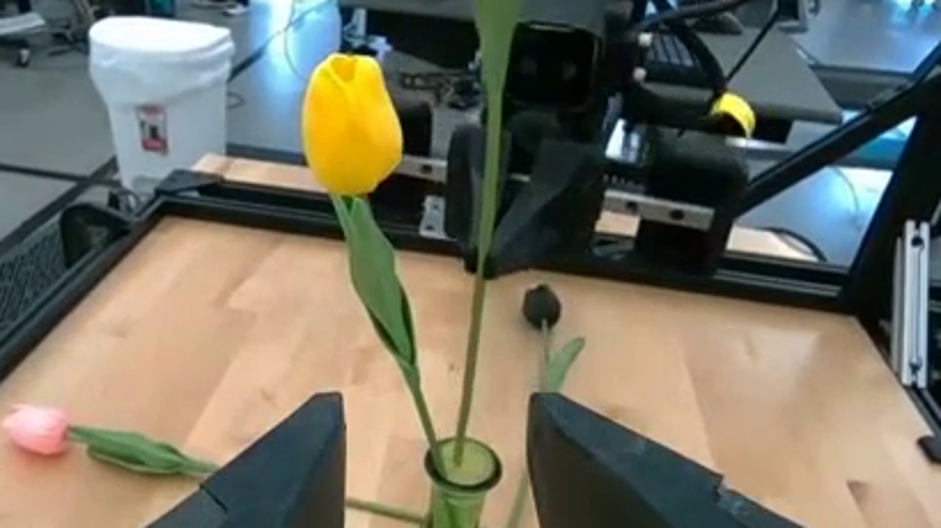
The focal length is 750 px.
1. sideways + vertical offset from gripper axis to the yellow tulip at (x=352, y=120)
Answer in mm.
Left: 16mm and up: 32mm.
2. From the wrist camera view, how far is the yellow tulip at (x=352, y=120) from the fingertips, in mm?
141mm.
